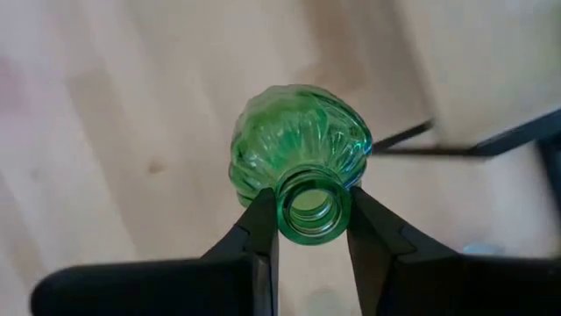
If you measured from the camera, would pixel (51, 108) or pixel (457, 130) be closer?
pixel (51, 108)
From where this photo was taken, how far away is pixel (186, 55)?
12.8 inches
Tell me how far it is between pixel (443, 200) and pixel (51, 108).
18.9 inches
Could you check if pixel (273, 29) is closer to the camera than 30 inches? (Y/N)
Y
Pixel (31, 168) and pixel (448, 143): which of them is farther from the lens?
pixel (448, 143)
